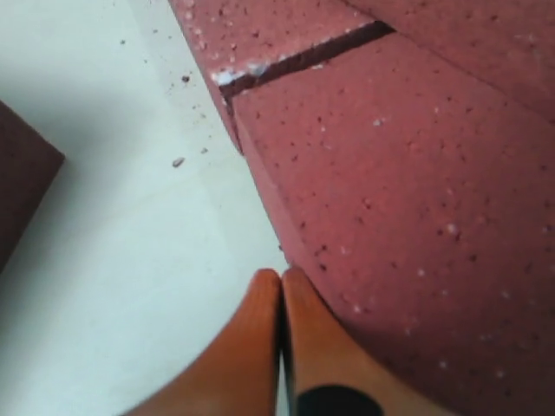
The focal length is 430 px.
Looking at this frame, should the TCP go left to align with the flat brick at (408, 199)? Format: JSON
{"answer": false}
